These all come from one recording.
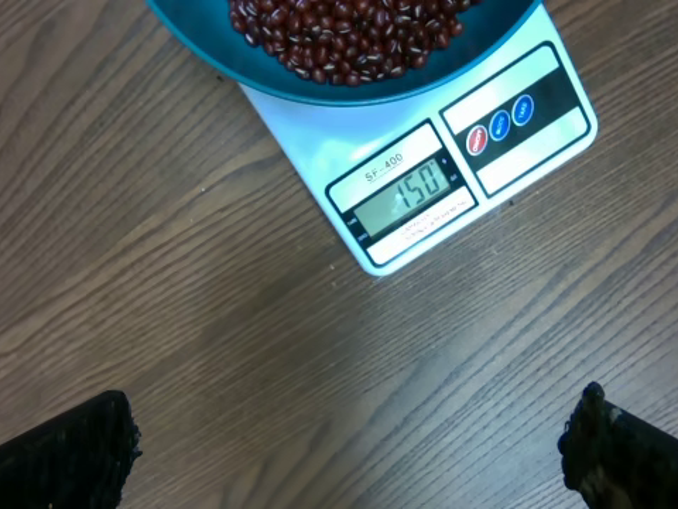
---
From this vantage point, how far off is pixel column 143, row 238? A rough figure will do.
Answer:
Approximately 0.28m.
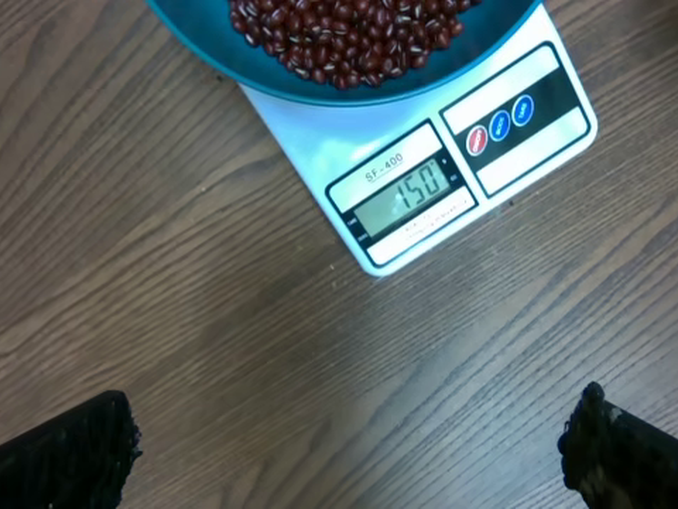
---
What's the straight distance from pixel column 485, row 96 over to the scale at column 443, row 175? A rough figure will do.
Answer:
Approximately 0.05m.
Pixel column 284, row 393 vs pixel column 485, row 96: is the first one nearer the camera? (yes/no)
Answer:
No.
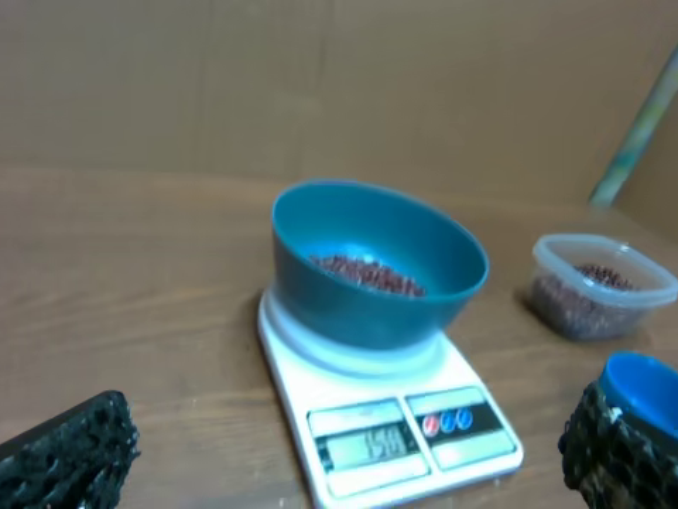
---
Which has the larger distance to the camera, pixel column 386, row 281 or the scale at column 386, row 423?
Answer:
Pixel column 386, row 281.
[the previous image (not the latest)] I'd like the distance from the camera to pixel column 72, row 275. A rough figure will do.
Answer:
Approximately 0.28m.
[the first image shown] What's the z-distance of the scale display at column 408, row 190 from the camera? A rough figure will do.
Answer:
Approximately 0.25m.
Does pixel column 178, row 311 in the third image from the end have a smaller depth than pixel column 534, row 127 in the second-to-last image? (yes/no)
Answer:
No.
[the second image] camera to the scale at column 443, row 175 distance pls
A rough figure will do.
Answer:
Approximately 0.25m.
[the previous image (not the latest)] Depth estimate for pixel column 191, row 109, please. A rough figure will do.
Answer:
Approximately 0.27m.
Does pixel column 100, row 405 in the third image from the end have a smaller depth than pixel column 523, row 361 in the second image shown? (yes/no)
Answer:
Yes.
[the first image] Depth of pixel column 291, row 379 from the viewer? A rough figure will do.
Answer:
Approximately 0.29m.
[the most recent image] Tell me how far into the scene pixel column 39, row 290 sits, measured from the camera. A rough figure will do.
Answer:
Approximately 0.35m.
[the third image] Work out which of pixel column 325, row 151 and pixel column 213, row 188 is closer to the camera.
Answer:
Pixel column 213, row 188.
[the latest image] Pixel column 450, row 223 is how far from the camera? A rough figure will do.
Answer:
Approximately 0.39m.
